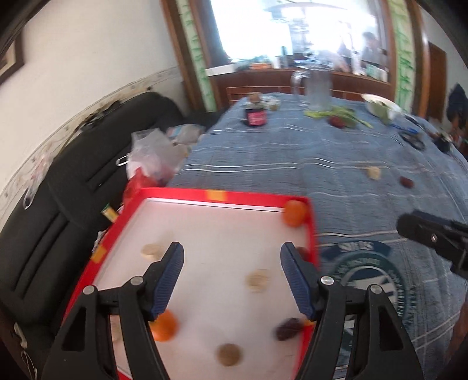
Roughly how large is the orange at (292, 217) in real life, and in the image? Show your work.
Real size: about 3.1 cm
Endpoints: (289, 226), (299, 201)
Size in the image = sqrt((299 - 289)^2 + (226 - 201)^2) = 27 px
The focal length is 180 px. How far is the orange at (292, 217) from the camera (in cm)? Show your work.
Distance = focal length * real size / size in the image = 180 * 3.1 / 27 = 20.7 cm
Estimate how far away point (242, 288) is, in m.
0.166
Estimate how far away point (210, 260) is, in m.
0.196
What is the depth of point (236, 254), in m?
0.197
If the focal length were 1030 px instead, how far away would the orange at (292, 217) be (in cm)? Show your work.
Distance = focal length * real size / size in the image = 1030 * 3.1 / 27 = 118.3 cm
